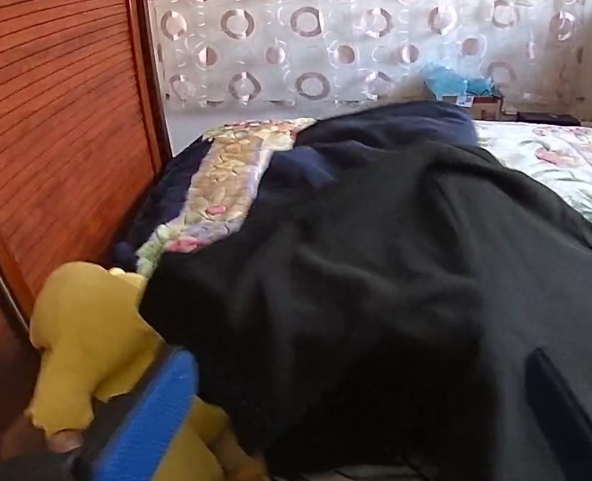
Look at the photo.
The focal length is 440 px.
### Estimate, in the real 3D scene, the distance from the spot at 117,309 to the spot at 484,104. In millimeters, please. Roughly is fine.
about 1780 mm

### Which has the larger distance to the camera, the spot at 477,71 or the spot at 37,88?
the spot at 477,71

### Give me the direct distance from the spot at 329,251 to the spot at 81,221. In millimeters, please. Roughly is fine.
about 747 mm

### Please tell me the depth of the spot at 117,309 as seen from the camera. In millimeters, please. Roughly is fine.
about 411 mm

